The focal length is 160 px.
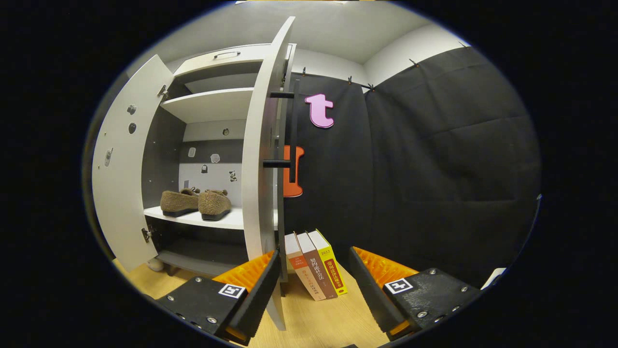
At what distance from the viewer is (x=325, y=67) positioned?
5.845ft

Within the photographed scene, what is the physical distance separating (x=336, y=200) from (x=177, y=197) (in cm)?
81.5

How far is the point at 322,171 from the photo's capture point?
0.918 m

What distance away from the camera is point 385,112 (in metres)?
0.979

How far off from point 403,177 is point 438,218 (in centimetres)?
35.9

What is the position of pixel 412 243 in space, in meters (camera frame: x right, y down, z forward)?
(0.584, 0.426, 0.662)

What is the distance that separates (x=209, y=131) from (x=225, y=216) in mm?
509

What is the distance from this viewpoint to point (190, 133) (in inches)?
24.24

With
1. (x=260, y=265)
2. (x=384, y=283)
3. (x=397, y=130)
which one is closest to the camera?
(x=384, y=283)

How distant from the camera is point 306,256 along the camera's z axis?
0.374 metres

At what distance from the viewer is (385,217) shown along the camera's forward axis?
89.6 centimetres

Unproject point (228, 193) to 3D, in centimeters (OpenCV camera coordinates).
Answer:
(-39.0, 8.3, 66.3)

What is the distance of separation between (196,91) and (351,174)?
1.088 meters

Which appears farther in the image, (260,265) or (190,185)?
(190,185)

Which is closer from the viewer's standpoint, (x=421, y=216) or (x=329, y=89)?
(x=421, y=216)

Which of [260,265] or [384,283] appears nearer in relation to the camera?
[384,283]

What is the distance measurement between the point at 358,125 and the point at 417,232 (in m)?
0.886

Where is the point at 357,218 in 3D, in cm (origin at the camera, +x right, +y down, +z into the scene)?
(30.8, 29.6, 93.6)

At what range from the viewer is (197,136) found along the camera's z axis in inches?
24.73

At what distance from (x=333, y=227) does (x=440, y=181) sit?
0.693m

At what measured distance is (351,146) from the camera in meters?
0.978

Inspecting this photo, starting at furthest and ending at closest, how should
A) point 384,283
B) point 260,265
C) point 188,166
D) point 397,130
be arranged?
1. point 397,130
2. point 188,166
3. point 260,265
4. point 384,283

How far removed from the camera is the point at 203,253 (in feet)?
1.447
